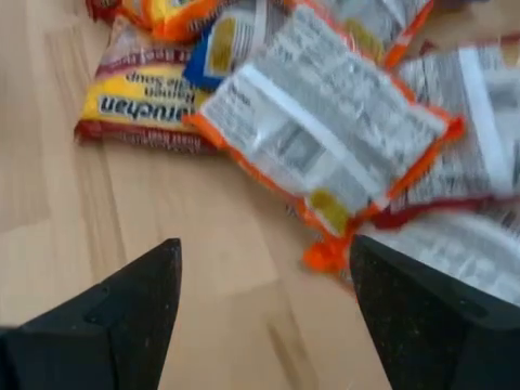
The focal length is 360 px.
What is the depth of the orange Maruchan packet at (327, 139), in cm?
21.7
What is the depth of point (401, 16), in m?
0.258
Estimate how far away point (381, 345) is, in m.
0.088
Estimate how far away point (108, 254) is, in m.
0.237
